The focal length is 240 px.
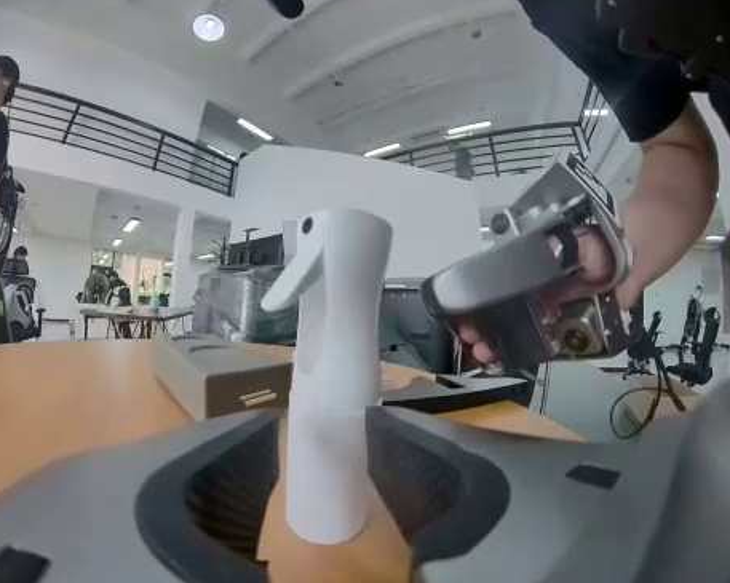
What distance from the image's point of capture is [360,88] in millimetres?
6502

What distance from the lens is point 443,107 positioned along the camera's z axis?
7212 millimetres

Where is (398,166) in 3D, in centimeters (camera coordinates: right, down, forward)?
(53.9, -183.8, 336.2)

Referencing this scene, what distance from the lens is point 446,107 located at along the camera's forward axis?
719.4 cm

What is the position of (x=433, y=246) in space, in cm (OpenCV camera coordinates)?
(89.5, -57.2, 309.6)

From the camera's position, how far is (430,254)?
10.194 feet

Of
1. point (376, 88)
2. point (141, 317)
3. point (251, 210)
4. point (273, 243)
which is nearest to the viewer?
point (141, 317)

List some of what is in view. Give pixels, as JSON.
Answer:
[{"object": "spray bottle", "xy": [329, 361]}]

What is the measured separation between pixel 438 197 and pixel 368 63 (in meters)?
6.02

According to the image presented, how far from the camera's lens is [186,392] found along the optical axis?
0.990 feet

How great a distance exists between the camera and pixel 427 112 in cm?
750.8

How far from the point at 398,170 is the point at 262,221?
2980 mm

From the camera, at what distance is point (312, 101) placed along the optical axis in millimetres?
6920

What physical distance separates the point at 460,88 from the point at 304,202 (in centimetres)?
687.5

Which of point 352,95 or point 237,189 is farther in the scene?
point 352,95

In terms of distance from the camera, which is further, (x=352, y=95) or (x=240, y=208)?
(x=352, y=95)

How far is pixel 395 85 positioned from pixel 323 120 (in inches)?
118.00

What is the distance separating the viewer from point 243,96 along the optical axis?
17.414ft
